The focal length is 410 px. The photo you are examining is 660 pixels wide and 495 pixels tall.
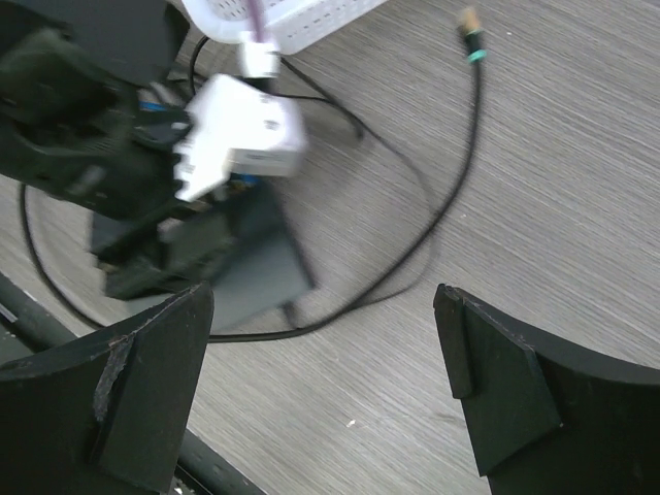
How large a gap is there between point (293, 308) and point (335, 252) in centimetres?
6.1

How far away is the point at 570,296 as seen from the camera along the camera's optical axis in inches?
12.11

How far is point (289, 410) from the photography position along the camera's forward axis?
1.133 ft

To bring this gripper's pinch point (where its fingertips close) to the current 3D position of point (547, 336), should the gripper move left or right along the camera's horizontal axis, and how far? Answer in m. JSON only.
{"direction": "right", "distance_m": 0.054}

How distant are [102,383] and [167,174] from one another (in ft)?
0.59

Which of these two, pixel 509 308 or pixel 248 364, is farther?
pixel 248 364

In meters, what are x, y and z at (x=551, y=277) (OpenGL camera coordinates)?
(0.170, -0.024, -0.311)

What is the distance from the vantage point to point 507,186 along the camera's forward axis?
31.9cm

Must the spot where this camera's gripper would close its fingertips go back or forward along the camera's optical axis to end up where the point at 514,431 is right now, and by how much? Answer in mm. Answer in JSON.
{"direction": "back", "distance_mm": 59}

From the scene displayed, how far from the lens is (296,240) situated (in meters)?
0.35

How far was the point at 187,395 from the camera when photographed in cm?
12.5

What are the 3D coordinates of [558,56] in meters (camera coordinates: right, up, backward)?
(0.180, 0.151, -0.316)

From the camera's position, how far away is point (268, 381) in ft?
1.15

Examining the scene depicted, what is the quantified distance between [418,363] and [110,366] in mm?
279

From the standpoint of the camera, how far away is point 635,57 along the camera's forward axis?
306mm

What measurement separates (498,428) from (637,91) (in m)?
0.33

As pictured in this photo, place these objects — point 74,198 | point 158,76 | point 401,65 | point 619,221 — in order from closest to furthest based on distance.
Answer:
1. point 158,76
2. point 74,198
3. point 619,221
4. point 401,65

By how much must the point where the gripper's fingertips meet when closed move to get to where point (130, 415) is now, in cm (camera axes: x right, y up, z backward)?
(-4.3, -2.0, 5.8)

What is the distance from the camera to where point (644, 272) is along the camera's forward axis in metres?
0.30

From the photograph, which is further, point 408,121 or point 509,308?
point 408,121

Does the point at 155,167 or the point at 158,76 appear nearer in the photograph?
the point at 158,76

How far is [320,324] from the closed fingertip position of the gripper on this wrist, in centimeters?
19.9

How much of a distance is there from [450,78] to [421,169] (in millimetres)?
79

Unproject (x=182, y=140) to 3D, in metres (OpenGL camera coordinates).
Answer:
(-0.087, 0.062, -0.233)

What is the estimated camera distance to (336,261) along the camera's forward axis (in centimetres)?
34.3

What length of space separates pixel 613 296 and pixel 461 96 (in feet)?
0.64

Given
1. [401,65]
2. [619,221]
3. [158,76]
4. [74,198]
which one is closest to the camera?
[158,76]
